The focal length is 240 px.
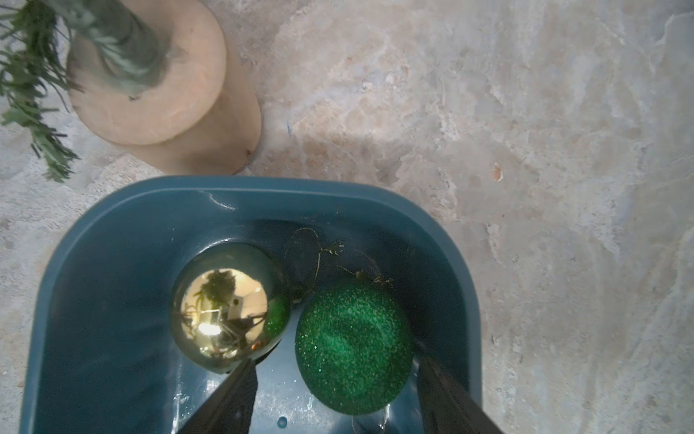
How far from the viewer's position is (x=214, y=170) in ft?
0.481

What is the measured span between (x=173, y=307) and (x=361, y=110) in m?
0.153

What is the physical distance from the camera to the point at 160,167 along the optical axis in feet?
0.447

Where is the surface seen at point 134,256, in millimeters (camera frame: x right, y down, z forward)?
(-98, 12, 118)

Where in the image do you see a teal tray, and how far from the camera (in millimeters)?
(150,195), 99 millimeters

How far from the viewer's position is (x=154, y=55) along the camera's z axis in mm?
107

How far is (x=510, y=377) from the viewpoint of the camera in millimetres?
156

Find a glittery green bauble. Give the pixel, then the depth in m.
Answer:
[353,345], 0.103 m

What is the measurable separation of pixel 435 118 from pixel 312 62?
9.3 centimetres

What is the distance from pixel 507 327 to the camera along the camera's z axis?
6.23 inches

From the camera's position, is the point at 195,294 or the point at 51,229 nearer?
the point at 195,294

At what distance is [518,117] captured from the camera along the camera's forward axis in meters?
0.169

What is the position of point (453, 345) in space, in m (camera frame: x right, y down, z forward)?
(0.051, 0.046, 0.105)

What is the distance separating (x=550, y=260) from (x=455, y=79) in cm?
13.2

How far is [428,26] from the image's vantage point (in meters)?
0.172

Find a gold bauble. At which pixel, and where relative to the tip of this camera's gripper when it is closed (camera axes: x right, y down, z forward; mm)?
(225,305), offset (-49, -20, 10)

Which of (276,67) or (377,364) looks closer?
(377,364)

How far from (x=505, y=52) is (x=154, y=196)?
232 millimetres

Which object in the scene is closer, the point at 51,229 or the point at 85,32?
the point at 85,32

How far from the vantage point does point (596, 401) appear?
157 mm
